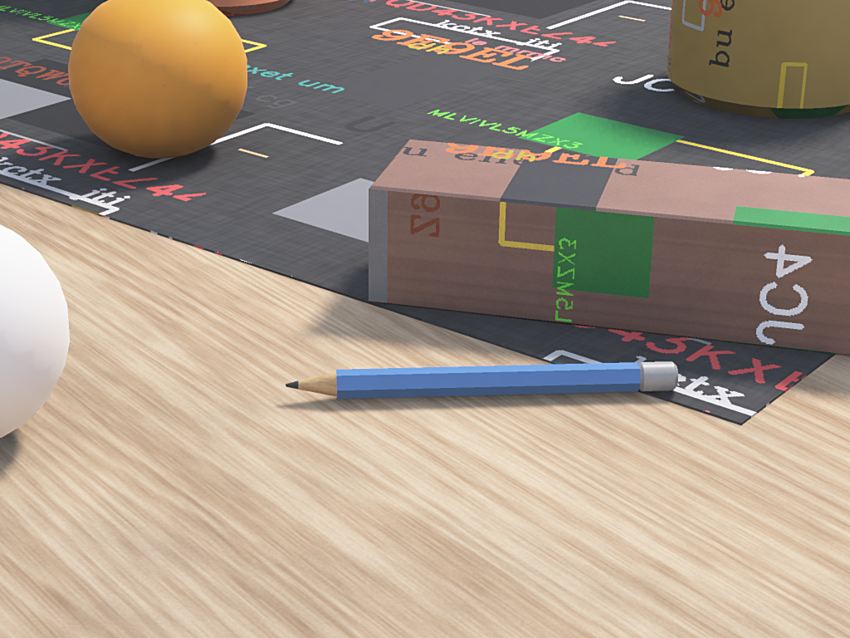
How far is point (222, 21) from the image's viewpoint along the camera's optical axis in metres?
0.605

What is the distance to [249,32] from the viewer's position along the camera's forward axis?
2.576 feet

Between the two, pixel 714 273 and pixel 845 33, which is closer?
pixel 714 273

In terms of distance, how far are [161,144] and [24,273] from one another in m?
0.205

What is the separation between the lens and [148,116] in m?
0.590

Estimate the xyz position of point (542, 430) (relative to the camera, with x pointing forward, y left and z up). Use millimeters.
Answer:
(433, -30, -28)

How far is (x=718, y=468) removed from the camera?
1.366 ft

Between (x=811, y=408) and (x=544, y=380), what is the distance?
7.0 cm

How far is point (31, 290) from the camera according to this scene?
0.400 meters

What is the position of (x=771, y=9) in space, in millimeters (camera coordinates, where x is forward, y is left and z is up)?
(655, -132, 118)

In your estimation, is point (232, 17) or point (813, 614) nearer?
point (813, 614)

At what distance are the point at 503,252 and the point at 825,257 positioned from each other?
89mm

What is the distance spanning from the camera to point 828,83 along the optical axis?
667 mm

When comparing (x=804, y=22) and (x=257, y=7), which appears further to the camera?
(x=257, y=7)

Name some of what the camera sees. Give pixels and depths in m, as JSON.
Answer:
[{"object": "pencil", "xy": [493, 380], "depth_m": 0.445}]

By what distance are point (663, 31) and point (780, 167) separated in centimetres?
19.5

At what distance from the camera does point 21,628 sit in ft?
1.148

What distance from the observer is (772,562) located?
377mm
